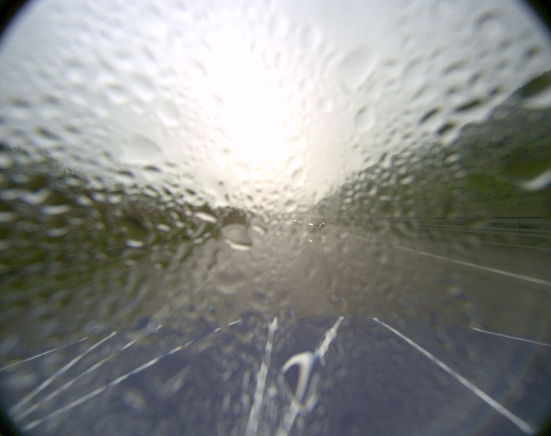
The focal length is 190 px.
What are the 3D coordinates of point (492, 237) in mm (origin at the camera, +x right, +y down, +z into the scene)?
(10955, 859, 9797)

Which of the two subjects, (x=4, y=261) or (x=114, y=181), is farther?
(x=114, y=181)

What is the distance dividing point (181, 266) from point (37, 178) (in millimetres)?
11301

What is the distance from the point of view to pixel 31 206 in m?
9.83

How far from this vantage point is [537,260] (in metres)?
7.86

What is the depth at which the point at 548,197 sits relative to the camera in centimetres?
2539

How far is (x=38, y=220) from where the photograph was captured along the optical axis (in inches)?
358

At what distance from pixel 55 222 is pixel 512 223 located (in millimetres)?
21606

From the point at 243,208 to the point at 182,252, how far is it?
5840 centimetres

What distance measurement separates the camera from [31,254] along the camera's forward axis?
7283 mm

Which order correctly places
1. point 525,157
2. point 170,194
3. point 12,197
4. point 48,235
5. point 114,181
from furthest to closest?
point 525,157, point 170,194, point 114,181, point 12,197, point 48,235

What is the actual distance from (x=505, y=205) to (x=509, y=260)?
3198 centimetres

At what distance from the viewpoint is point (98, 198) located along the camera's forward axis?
1542cm

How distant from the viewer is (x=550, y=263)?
24.6ft

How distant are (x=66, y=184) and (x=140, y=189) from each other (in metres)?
9.91

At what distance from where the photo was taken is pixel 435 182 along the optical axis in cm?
6562

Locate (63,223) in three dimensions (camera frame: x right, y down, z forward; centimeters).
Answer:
(-1089, 17, 990)

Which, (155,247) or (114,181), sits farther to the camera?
(114,181)

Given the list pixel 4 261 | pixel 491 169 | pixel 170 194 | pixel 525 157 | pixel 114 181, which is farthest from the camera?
pixel 491 169

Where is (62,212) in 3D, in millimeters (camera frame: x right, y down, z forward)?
(-11943, -402, 10794)

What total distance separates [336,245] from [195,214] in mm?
23384

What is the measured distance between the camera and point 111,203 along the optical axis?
15.9 m

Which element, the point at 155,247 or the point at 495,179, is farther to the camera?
the point at 495,179
